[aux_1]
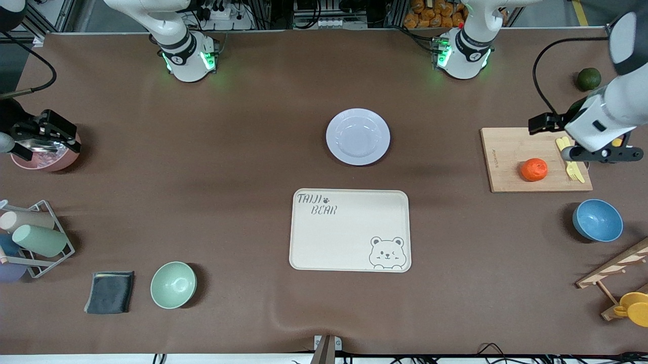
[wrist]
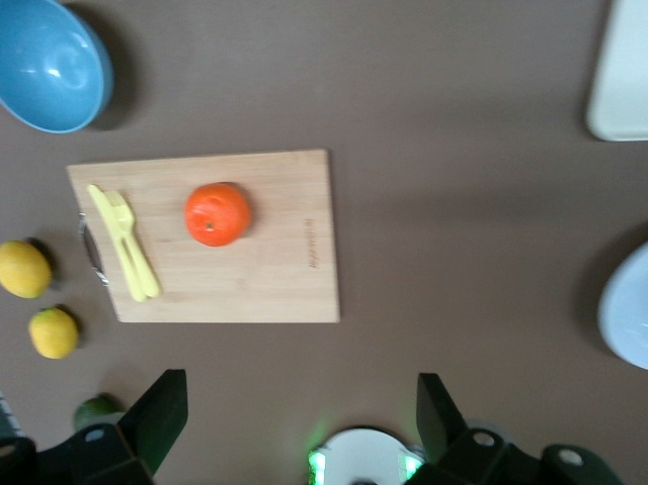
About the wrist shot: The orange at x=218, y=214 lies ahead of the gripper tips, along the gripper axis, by 28.4 cm.
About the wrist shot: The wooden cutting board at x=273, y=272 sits 37.1 cm from the gripper's fingertips.
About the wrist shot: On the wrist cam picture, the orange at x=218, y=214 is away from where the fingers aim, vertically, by 7.4 cm up.
